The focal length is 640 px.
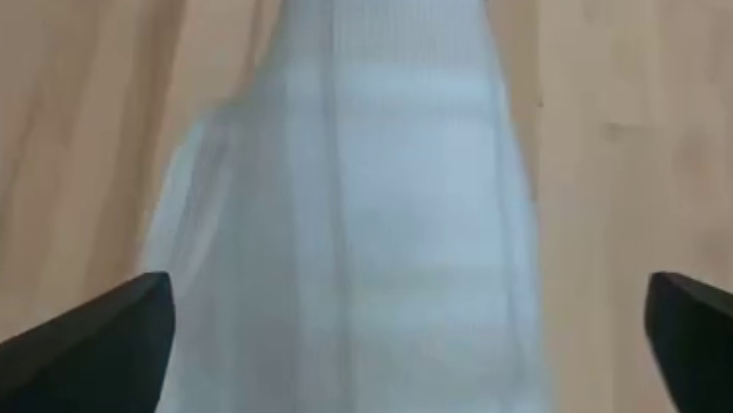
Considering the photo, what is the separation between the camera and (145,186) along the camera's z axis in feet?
1.197

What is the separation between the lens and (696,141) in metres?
0.455

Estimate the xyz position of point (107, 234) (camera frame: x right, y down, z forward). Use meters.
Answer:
(-0.144, 0.015, 0.353)

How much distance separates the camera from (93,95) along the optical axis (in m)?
0.374

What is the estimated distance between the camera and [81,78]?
1.232ft

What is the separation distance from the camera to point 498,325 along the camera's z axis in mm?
140

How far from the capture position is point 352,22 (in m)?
0.141

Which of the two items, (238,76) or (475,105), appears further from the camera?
(238,76)

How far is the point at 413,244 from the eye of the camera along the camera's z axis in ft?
0.453

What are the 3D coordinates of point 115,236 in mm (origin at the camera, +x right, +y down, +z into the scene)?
(-140, 16, 354)

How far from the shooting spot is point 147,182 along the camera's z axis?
0.366 metres

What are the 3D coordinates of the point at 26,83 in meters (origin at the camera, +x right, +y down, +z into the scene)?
(-0.200, -0.072, 0.368)

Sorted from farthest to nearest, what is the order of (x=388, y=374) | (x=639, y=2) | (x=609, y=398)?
(x=639, y=2) → (x=609, y=398) → (x=388, y=374)

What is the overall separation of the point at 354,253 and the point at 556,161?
0.320m

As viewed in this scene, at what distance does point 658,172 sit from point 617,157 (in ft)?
0.104

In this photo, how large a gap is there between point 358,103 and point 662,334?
0.072 meters

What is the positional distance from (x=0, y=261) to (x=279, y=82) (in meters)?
0.273

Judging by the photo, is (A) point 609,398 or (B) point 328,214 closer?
(B) point 328,214

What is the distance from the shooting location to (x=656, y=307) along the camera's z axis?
106 millimetres

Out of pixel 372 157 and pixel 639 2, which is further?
pixel 639 2

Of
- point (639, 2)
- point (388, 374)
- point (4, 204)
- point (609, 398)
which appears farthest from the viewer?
point (639, 2)

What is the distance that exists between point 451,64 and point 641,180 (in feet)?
1.099

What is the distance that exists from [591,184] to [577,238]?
0.129ft
